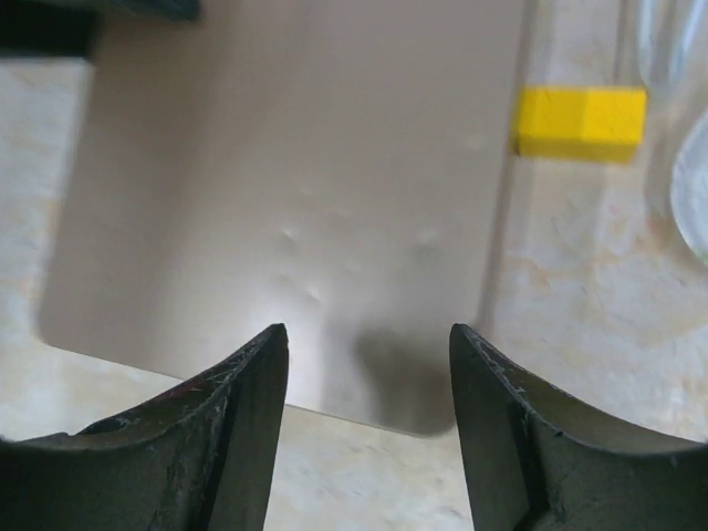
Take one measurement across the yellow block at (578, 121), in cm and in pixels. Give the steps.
Physical size ~ 3.3 cm
Opposite edges: (577, 161), (580, 87)
Size in the image = sqrt((580 - 577)**2 + (161 - 87)**2) = 74 px
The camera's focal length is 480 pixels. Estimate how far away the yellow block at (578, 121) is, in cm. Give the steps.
Depth = focal length * physical size / size in the image = 480 * 3.3 / 74 = 21.4 cm
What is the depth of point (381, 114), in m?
0.186
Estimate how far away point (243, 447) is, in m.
0.097
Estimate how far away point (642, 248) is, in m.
0.214
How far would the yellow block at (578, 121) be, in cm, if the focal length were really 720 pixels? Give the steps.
Depth = focal length * physical size / size in the image = 720 * 3.3 / 74 = 32.1 cm
